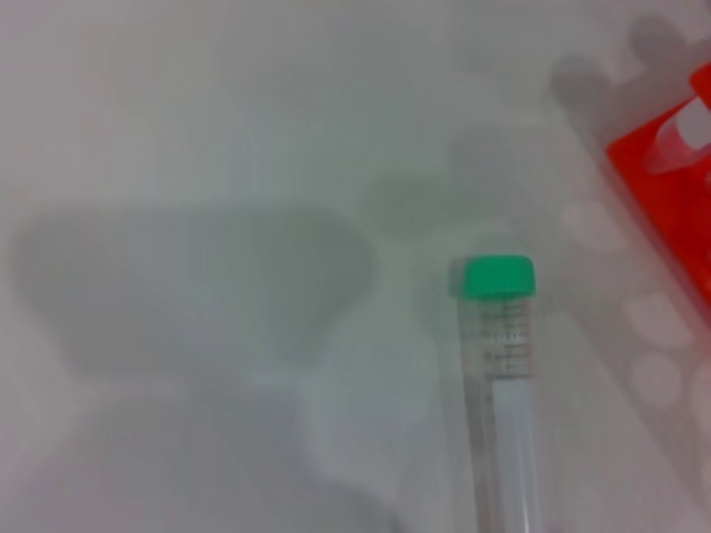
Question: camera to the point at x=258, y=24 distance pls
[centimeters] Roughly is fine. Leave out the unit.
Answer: 23

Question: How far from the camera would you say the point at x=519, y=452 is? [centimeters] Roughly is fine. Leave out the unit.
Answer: 21

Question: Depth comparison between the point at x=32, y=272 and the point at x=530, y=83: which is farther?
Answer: point at x=530, y=83

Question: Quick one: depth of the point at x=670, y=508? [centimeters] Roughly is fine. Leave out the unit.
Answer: 21

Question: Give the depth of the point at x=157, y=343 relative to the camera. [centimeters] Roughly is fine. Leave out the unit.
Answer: 20

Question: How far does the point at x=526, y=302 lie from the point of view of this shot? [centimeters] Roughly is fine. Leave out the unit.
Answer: 22

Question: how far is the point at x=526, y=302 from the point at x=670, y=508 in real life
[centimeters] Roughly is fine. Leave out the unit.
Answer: 8

